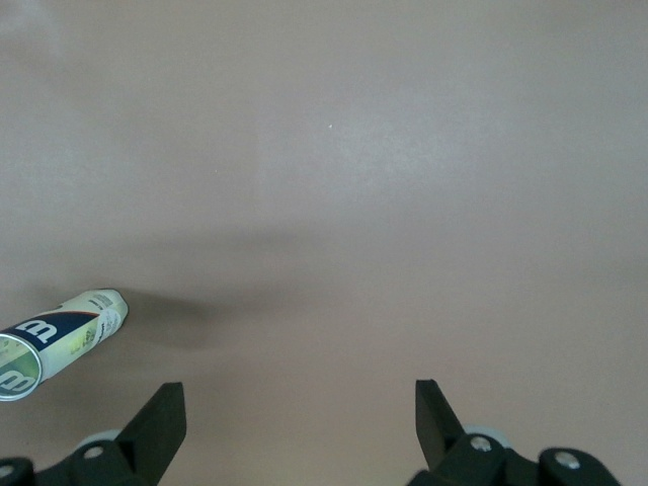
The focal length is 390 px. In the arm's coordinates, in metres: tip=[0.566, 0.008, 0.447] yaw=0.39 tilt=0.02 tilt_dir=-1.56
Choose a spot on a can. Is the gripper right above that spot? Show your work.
Can: pixel (62, 330)
Spot straight below the gripper: (318, 244)
Offset right in the picture ≈ -0.310 m
Offset up in the picture ≈ -0.080 m
Picture right, in the arm's axes = (cos(yaw), sin(yaw)) = (cos(0.39), sin(0.39)) = (0.925, 0.380)
Picture up, in the arm's axes = (-sin(yaw), cos(yaw)) = (-0.380, 0.925)
Move = offset right × picture right + offset up × picture up = -0.310 × (0.925, 0.380) + (-0.080) × (-0.380, 0.925) = (-0.256, -0.192) m
Target = tip + move = (0.566, 0.008) + (-0.256, -0.192) = (0.310, -0.184) m
Length of the move = √((-0.256)² + (-0.192)²) = 0.320 m
Lined up (within 0.02 m)? 0.320 ≥ 0.02, so no
